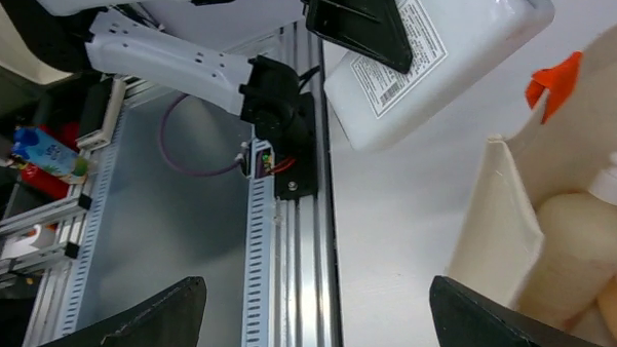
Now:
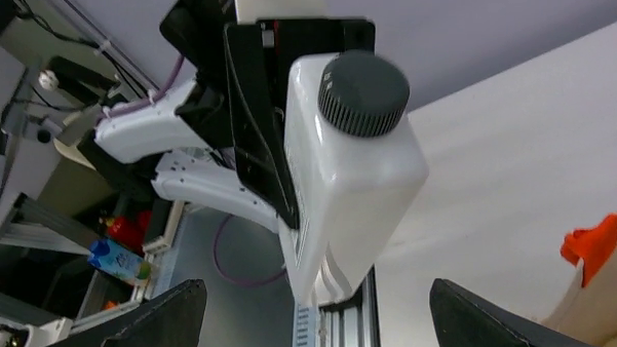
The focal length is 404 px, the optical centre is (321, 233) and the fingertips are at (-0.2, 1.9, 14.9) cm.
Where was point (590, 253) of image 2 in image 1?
[554, 86]
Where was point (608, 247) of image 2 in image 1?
[567, 87]
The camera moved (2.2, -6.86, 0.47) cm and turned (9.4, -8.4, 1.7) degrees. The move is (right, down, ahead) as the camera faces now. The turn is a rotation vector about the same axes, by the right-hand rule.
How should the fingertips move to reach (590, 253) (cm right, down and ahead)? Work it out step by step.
In image 1: (554, 86)
Lens distortion: small
Without the rotation = (554, 86) rotated by (-9.4, 8.4, -1.7) degrees = (623, 139)
Shift in y = 139 − 253 = -114 px
Pixels from centre = 139 − 233 = -94 px
Depth = (focal length × move down − pixels from centre × move ahead) / shift = (404 × (-6.86) − (-94) × 0.47) / (-114) = (-2771.44 − (-44.18)) / (-114) = -2727.26 / (-114) = 23.9 cm
Right of the camera ≈ 16.2 cm
Down from the camera ≈ 1.2 cm
Offset = (right, down, depth) − fingertips = (16.2, 1.2, 23.9) − (-0.2, 1.9, 14.9) = (16.4, -0.7, 9.0) cm
Between the fingers? no
